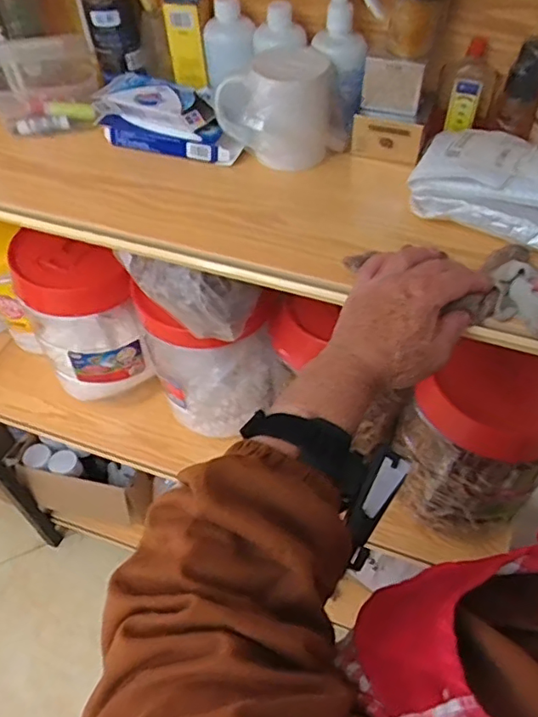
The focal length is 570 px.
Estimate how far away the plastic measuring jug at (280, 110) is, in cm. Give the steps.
Edge pixels: (277, 48), (276, 170)
Real span: about 12.9 cm
Span in pixels = sqrt((277 - 276)^2 + (170 - 48)^2) = 122 px
Distance = focal length * real span / span in pixels = 570 * 12.9 / 122 = 60.3 cm
